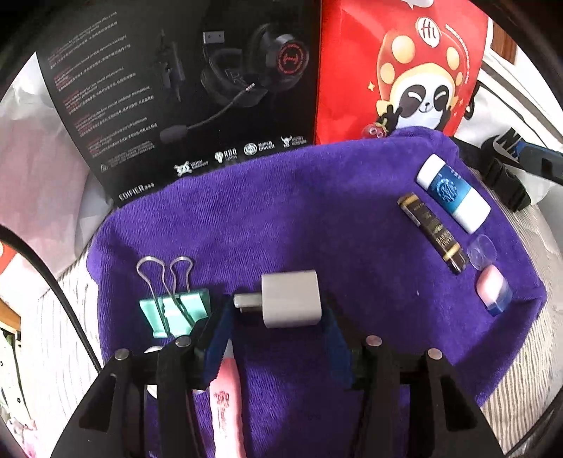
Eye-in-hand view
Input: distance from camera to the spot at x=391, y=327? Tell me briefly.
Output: Around 11.5 centimeters.
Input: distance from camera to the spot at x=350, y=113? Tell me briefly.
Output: Around 15.5 centimeters.
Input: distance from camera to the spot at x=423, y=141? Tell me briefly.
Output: Around 16.2 centimeters.
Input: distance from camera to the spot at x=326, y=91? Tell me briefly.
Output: Around 14.4 centimeters.
